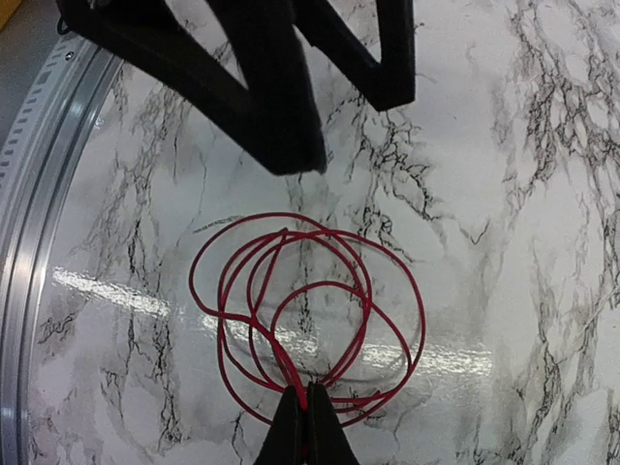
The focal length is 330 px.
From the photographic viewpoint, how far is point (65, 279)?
0.573ft

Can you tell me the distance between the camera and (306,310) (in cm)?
15.6

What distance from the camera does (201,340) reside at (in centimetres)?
15.7

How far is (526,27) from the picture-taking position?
0.190 meters

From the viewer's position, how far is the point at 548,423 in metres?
0.123

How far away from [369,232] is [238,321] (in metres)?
0.077

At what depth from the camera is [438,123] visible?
0.174 m

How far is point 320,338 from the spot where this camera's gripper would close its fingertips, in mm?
58

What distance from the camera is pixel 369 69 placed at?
0.099m

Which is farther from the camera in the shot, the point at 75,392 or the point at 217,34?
the point at 217,34

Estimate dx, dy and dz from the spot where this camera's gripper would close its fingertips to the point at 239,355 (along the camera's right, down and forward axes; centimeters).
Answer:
(-3.1, 0.9, 5.9)

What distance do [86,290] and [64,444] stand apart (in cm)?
10.7

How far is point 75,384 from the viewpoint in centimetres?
15.6

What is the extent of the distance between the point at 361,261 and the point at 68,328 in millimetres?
180

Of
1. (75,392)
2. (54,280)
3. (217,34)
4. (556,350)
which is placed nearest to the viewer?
(556,350)

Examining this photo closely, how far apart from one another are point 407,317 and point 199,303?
0.103 metres

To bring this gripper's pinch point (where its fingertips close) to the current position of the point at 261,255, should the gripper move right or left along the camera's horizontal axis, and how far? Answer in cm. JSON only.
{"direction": "left", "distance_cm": 2.1}

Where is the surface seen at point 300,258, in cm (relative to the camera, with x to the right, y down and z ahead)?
(-0.1, 1.4, 16.2)

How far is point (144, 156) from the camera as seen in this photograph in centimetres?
19.0

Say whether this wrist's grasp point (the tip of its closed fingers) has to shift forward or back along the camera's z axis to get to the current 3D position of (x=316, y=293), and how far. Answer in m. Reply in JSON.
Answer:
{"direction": "forward", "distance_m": 0.064}

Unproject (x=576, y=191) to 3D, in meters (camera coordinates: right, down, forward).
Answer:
(0.166, -0.023, 0.154)

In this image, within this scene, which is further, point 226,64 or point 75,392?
point 226,64

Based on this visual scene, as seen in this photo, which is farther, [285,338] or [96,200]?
[96,200]

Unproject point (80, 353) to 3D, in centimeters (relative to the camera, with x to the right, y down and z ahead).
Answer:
(-13.3, 7.4, 16.1)

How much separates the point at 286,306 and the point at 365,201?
65 mm

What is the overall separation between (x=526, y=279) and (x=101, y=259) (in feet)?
0.784

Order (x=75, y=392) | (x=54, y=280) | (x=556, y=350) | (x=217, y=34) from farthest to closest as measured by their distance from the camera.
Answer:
(x=217, y=34), (x=54, y=280), (x=75, y=392), (x=556, y=350)
